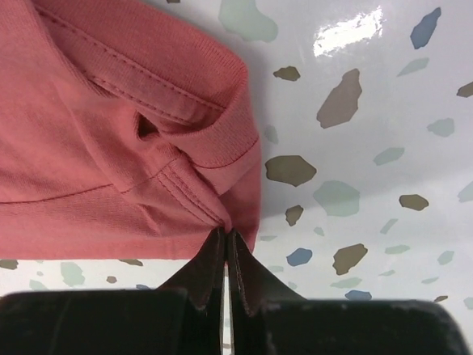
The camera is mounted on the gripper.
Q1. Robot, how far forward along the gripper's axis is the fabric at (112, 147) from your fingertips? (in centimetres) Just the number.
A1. 1.8

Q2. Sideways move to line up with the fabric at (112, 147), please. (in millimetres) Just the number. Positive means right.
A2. -47

